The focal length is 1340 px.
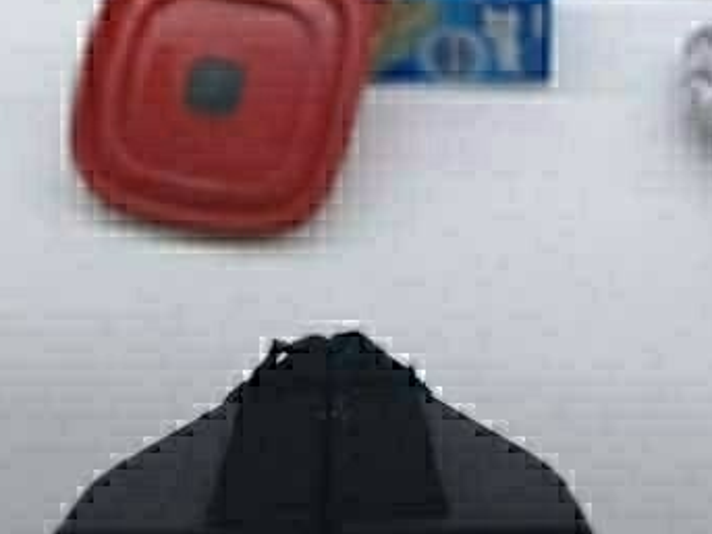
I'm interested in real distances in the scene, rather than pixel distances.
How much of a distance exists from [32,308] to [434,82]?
8.84 inches

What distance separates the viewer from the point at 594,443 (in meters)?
0.54

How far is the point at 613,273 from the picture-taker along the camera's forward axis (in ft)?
1.94

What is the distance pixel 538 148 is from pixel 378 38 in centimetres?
9.3

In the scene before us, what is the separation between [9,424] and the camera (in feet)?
1.85

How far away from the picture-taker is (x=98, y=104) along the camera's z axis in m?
0.64

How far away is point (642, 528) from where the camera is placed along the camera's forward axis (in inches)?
20.24

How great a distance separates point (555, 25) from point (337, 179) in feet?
0.53

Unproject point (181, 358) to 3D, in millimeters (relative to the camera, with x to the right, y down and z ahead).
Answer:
(-75, 40, 580)

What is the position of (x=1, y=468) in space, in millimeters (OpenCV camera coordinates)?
(-146, 83, 551)

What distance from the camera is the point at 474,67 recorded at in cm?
65.5

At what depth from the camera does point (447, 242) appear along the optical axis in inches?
24.02

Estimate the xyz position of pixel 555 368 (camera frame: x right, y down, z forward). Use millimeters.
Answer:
(84, 43, 563)

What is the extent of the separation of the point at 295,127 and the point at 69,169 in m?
0.12

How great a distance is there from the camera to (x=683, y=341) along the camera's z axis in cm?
56.7

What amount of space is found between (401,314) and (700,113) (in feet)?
0.57

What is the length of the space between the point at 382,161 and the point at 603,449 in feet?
0.61

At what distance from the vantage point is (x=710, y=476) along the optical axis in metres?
0.53
